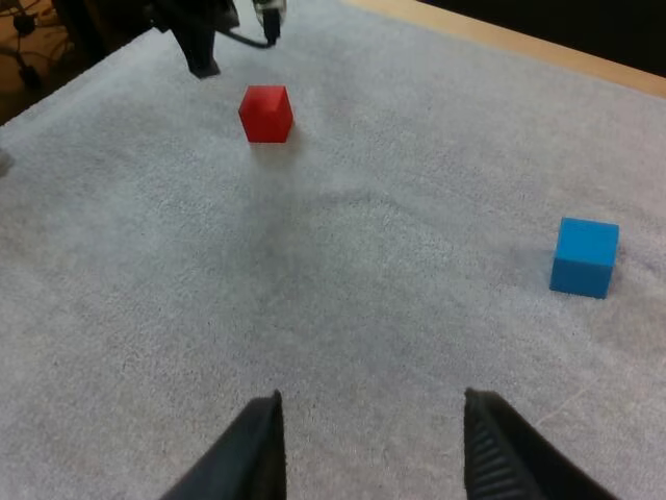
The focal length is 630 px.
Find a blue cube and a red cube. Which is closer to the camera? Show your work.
Blue cube: at (585, 256), depth: about 44.4 cm
Red cube: at (266, 113), depth: about 60.0 cm
Depths: 44.4 < 60.0
Answer: blue cube
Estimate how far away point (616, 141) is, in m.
0.561
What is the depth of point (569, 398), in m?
0.424
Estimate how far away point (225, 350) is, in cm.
48.9
